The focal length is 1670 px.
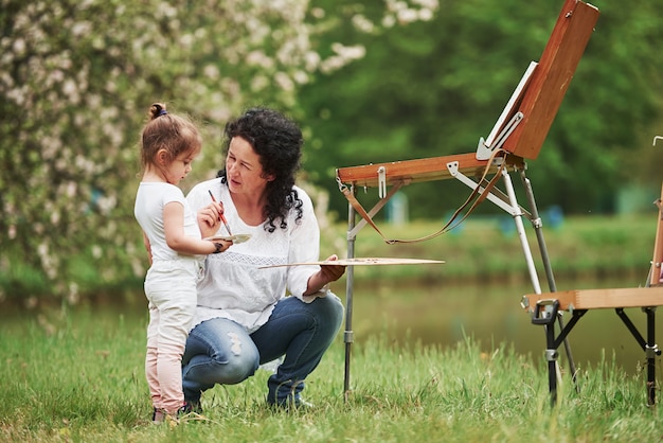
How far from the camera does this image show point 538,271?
28320 millimetres

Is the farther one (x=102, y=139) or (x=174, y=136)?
(x=102, y=139)

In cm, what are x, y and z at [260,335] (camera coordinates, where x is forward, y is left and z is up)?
(701, 30, -48)

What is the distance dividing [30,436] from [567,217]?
35285 mm

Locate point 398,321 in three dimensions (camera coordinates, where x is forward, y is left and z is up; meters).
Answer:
(20.36, -0.82, -1.22)

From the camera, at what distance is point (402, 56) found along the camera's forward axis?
137ft

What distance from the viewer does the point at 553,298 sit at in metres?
5.65

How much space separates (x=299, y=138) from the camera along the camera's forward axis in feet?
23.3

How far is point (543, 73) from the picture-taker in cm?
643

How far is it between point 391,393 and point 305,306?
620mm

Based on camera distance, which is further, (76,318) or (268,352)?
(76,318)

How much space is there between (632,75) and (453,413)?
1343 inches

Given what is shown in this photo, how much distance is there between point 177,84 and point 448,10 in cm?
2715

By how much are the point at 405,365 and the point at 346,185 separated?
229 cm

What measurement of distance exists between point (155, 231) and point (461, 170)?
124 cm

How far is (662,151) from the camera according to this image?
42857 millimetres

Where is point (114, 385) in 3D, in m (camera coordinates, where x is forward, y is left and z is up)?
(8.25, 1.07, -0.81)

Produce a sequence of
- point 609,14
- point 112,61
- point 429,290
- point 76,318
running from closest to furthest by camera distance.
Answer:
point 112,61
point 76,318
point 429,290
point 609,14

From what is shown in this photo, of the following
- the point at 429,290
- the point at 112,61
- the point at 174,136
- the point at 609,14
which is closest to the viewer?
the point at 174,136

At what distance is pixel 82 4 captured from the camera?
12905 millimetres

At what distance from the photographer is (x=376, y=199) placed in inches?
1601

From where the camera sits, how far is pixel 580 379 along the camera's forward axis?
7555mm

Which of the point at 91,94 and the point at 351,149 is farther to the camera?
the point at 351,149
